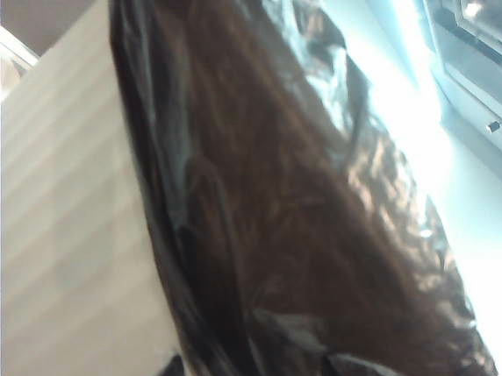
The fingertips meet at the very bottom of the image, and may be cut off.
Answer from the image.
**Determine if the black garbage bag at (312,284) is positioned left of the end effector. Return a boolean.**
False

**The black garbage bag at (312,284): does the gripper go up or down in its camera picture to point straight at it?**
Up.

